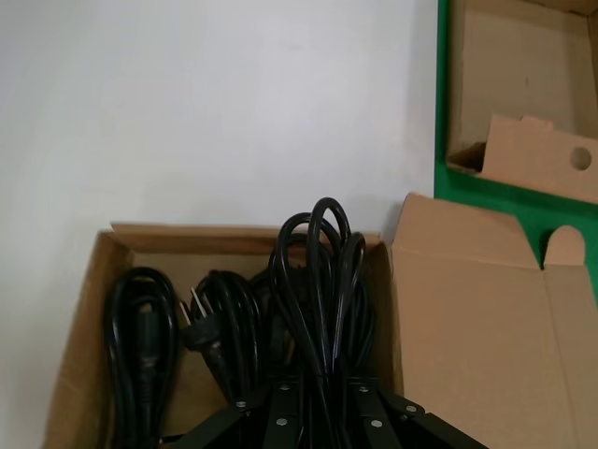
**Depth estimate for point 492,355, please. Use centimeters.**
28.7cm.

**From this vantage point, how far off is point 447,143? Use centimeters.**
33.9cm.

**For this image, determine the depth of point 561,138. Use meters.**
0.296m.

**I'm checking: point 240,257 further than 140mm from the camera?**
Yes.

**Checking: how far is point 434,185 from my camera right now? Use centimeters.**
33.4cm.

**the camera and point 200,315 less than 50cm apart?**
Yes.

